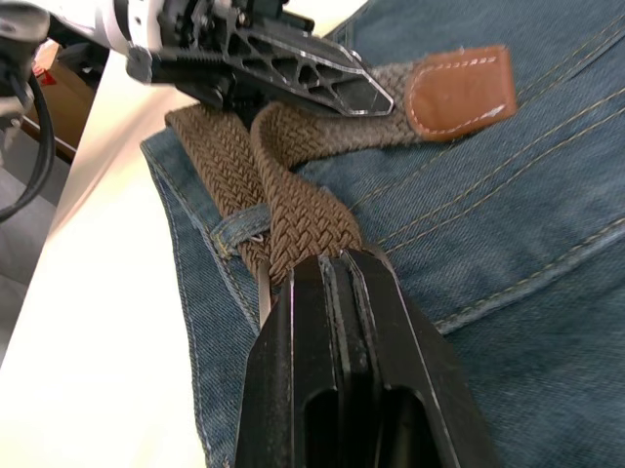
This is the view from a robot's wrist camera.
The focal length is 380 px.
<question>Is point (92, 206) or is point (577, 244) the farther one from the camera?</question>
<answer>point (92, 206)</answer>
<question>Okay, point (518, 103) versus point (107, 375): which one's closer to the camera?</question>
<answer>point (518, 103)</answer>
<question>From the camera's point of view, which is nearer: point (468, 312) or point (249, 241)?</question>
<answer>point (468, 312)</answer>
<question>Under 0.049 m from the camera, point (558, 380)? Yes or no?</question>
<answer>no</answer>
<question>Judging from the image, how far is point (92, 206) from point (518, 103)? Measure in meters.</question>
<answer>about 0.295 m</answer>
